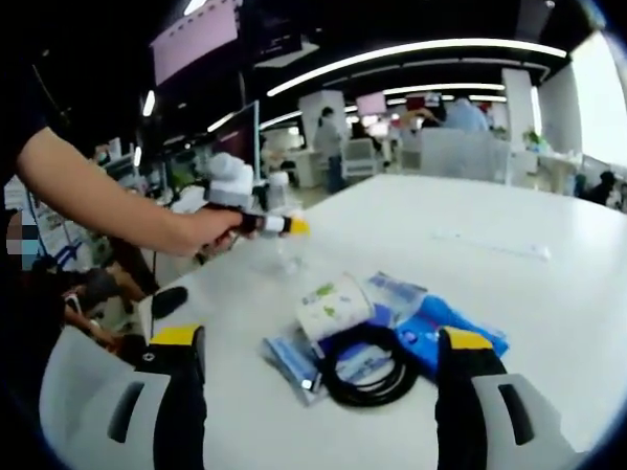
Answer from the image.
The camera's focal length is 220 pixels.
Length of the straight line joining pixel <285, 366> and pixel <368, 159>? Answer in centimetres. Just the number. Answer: 292.5
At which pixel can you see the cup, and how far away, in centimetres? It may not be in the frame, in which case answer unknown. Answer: <333, 305>, 24.0 centimeters
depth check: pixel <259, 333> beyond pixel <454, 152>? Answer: No
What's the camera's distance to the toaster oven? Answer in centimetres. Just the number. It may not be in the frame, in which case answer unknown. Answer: unknown
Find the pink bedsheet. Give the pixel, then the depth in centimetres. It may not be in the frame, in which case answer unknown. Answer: unknown
